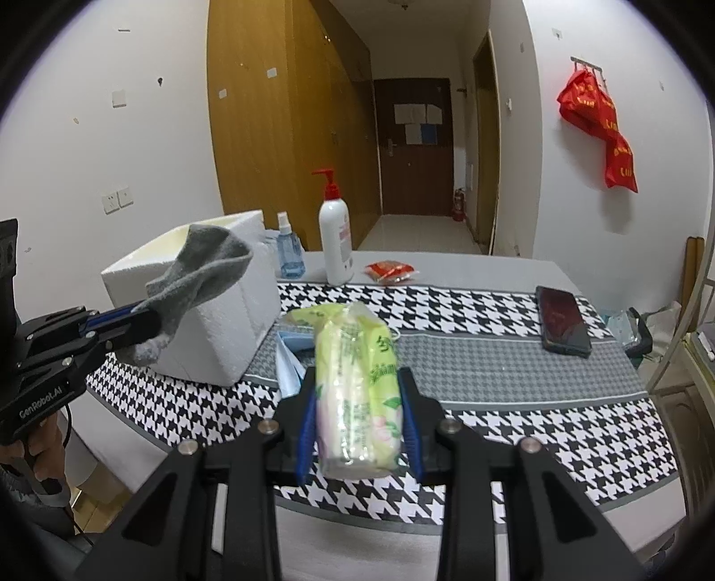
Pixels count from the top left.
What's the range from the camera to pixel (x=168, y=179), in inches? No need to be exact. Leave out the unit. 43
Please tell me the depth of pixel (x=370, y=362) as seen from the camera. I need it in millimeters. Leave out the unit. 105
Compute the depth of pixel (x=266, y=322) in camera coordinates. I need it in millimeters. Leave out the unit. 368
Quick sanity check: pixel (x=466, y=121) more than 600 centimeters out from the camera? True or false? false
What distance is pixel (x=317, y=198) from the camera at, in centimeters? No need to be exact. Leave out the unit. 171
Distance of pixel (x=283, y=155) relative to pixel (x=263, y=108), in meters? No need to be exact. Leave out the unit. 0.33
